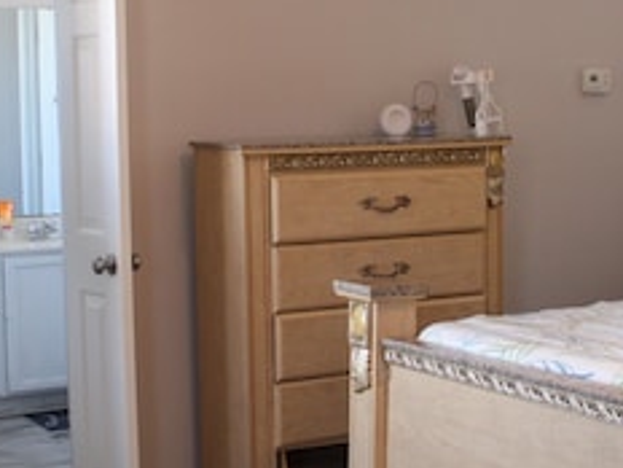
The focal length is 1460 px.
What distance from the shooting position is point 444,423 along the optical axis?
3551 millimetres

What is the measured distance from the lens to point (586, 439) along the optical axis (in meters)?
3.09

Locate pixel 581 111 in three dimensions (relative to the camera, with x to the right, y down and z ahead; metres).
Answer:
(1.01, -0.46, 5.48)

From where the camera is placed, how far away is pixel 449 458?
354cm

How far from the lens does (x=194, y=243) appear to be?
186 inches

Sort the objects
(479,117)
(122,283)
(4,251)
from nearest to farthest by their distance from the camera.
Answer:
1. (122,283)
2. (479,117)
3. (4,251)

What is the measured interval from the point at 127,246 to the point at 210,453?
811mm

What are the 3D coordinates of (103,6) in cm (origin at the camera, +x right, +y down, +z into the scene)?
(-60, -66, 422)

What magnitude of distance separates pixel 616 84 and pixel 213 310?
193 cm

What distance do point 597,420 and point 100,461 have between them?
189 cm

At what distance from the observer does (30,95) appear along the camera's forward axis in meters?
6.79

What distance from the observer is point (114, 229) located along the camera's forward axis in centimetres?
427

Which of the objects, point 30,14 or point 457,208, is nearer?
point 457,208

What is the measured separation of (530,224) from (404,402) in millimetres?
1858

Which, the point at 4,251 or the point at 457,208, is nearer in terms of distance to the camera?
the point at 457,208

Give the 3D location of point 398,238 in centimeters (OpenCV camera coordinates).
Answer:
(27, 1, 458)

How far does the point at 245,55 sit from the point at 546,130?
1262 mm

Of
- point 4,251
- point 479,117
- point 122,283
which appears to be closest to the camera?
point 122,283

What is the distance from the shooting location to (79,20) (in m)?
4.43

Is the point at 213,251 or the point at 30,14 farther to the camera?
the point at 30,14

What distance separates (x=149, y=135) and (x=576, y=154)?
172 cm

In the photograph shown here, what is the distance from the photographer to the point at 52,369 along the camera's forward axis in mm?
6611

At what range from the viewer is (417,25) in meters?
5.12
